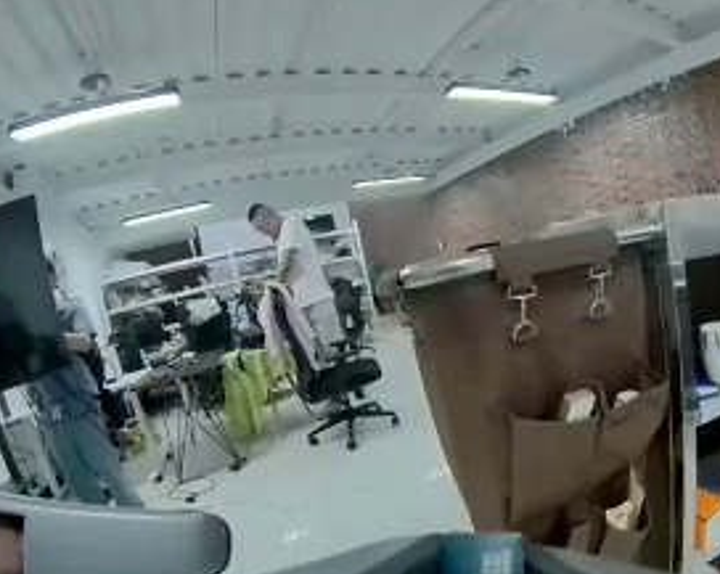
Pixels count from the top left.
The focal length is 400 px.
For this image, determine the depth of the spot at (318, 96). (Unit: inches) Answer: 148.2 in
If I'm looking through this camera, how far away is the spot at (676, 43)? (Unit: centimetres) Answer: 242.0 cm
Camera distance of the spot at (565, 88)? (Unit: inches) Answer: 145.8 in
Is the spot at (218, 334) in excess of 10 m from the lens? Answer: no
